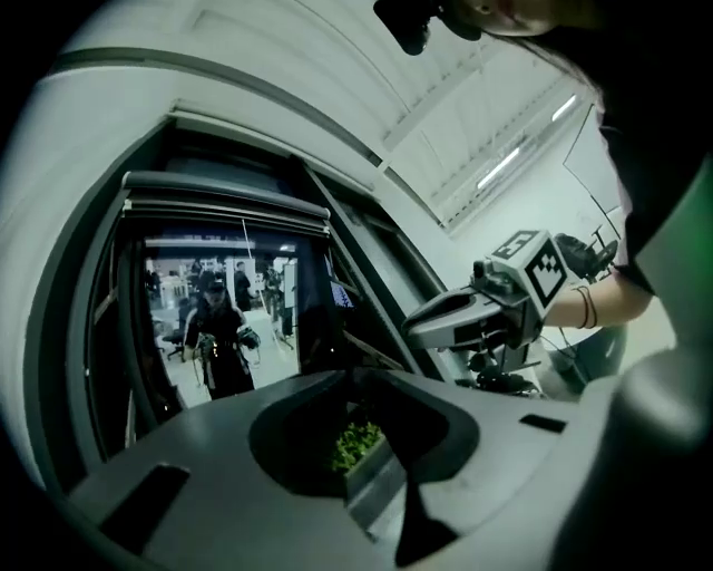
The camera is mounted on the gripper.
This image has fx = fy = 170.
If you measured from the camera, how much farther would the spot at pixel (472,212) be than the spot at pixel (443,170)? Round it. Write numbers in words. -> Eighty-nine centimetres
How far off is the spot at pixel (396,138) from whoever took this picture? Round it. Write numbers in words. -> One hundred twenty-five centimetres
Range to the spot at pixel (452,269)? Round it. Write numbers in words. -> One hundred fifteen centimetres
How far is the spot at pixel (461,211) from me, looking through this camera? Round it. Write numbers in words. -> Three hundred fourteen centimetres
